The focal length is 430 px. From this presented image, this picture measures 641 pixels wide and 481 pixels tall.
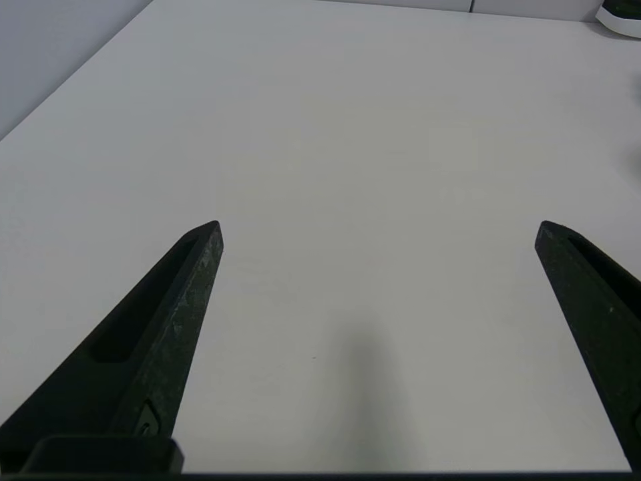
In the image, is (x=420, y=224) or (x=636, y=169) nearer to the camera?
(x=420, y=224)

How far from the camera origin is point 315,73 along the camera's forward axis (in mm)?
402

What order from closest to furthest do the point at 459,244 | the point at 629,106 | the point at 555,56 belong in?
the point at 459,244
the point at 629,106
the point at 555,56

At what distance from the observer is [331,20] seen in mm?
507

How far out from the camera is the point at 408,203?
0.889 ft

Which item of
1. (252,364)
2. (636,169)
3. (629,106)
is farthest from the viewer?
(629,106)

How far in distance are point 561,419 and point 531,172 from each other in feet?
0.598

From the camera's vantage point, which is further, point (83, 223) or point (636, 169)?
point (636, 169)

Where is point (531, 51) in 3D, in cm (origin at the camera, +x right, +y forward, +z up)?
(23.4, 46.2, 20.9)

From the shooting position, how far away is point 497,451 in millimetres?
164

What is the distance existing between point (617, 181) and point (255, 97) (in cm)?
28.6

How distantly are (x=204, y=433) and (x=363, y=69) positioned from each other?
0.353 metres

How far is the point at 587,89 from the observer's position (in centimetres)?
39.9

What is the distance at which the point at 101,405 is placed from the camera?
67mm

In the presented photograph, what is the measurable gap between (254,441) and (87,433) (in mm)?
116

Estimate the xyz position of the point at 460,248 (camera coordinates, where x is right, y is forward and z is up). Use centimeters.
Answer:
(8.1, 24.4, -0.5)

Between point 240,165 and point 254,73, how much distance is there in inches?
5.69

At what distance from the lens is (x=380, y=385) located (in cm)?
18.4

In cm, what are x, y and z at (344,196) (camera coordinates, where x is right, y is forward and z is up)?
(1.6, 27.5, 2.8)

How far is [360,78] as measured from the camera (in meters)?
0.398

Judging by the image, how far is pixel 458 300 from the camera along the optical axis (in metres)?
0.218

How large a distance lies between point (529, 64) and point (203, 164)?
353 millimetres
